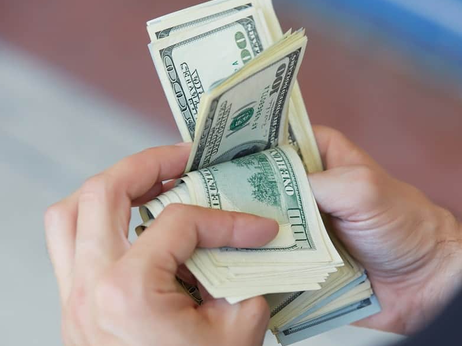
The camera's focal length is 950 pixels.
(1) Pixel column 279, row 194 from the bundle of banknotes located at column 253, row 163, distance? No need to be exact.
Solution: 20 millimeters
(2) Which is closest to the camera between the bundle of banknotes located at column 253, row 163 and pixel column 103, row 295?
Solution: pixel column 103, row 295
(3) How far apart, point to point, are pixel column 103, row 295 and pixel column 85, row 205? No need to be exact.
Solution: 45 millimeters
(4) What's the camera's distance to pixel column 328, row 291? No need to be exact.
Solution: 452 millimeters
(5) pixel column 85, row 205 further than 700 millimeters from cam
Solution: no
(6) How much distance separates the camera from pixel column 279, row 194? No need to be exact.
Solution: 432 millimeters
